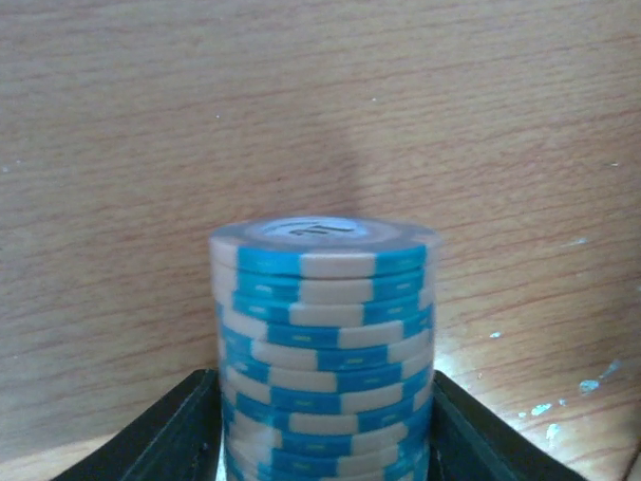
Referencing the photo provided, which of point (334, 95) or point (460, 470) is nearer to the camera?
point (460, 470)

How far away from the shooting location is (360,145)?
9.3 cm

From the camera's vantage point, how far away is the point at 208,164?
0.09m

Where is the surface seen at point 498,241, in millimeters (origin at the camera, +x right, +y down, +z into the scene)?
(45, 0, 104)

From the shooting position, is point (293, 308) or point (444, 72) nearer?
point (293, 308)

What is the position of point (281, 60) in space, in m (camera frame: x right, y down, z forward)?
(-0.008, -0.038, 0.086)

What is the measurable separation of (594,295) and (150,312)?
115 mm

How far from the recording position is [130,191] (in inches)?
3.33

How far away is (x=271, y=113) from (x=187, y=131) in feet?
0.06

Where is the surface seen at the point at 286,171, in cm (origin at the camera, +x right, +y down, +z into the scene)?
(-0.7, -1.5, 9.1)

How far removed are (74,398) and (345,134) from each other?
0.08m

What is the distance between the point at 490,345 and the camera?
10.9cm

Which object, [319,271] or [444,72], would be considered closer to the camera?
[319,271]

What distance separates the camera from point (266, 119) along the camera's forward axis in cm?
8.8

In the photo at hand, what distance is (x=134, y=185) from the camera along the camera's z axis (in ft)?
0.28

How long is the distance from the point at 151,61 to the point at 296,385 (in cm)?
6.8

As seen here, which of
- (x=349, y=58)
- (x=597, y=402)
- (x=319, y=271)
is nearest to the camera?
(x=319, y=271)

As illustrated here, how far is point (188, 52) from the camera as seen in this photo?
0.271ft

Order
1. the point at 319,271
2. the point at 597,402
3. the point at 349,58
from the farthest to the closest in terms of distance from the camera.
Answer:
the point at 597,402 > the point at 349,58 > the point at 319,271

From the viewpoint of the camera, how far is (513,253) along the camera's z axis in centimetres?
10.6

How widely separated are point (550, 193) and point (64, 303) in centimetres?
11.7

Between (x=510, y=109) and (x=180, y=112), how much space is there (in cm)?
7.6

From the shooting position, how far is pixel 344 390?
2.67 inches
